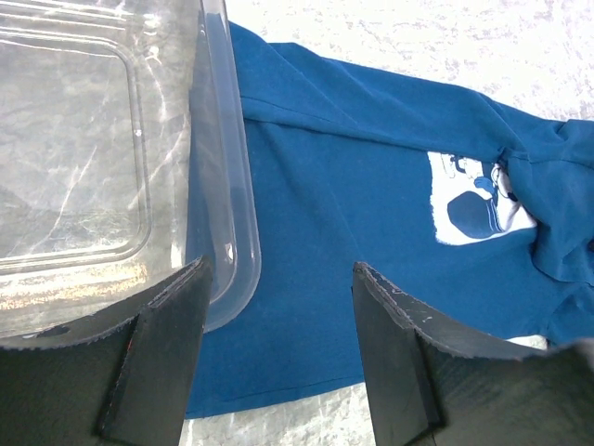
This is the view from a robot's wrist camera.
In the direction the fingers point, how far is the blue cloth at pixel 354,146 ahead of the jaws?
21.7 centimetres
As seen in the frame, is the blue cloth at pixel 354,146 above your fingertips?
yes
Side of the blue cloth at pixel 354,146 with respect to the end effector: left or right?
right
